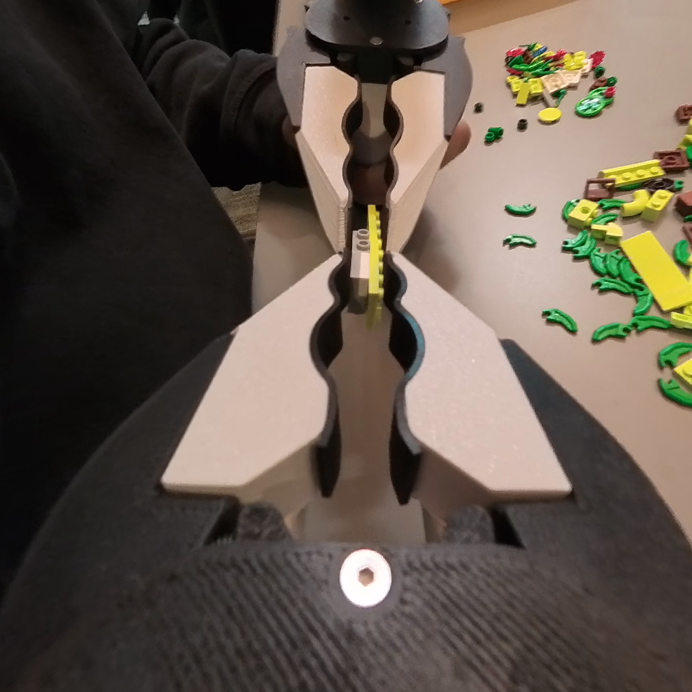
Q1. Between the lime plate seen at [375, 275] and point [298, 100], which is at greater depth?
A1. Probably point [298, 100].

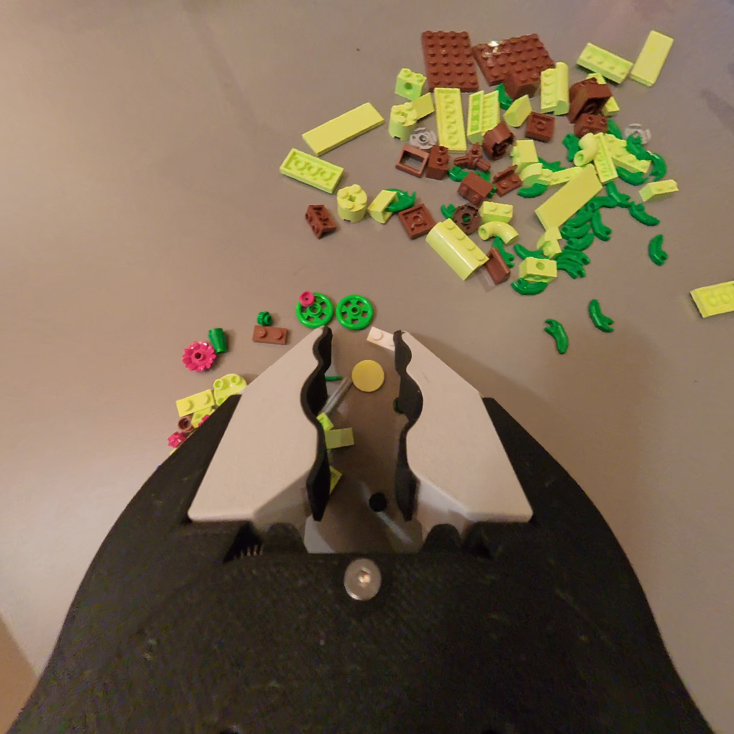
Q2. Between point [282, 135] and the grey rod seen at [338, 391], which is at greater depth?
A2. Probably point [282, 135].

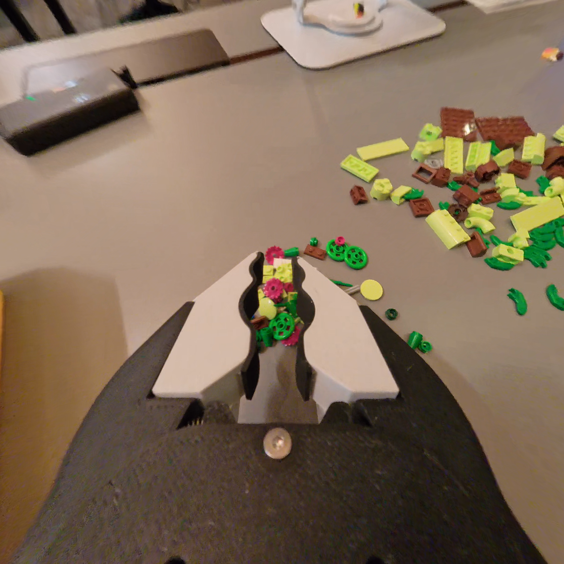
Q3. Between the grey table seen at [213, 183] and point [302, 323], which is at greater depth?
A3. Probably the grey table seen at [213, 183].

